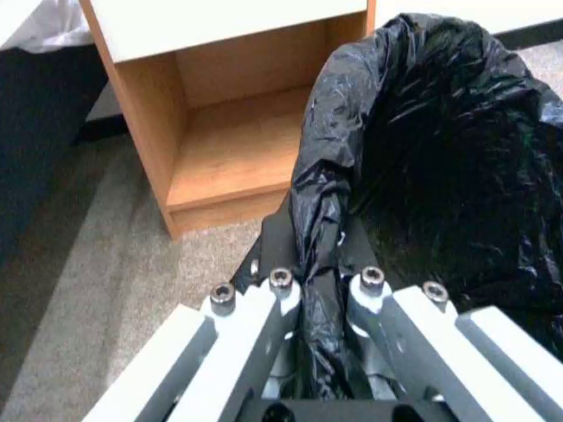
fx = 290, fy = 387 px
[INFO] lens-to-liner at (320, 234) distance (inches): 4.0
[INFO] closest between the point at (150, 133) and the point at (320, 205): point at (320, 205)
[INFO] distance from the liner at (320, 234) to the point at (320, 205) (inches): 0.4
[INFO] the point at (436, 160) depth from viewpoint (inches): 7.7
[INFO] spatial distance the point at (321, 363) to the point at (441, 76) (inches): 5.6
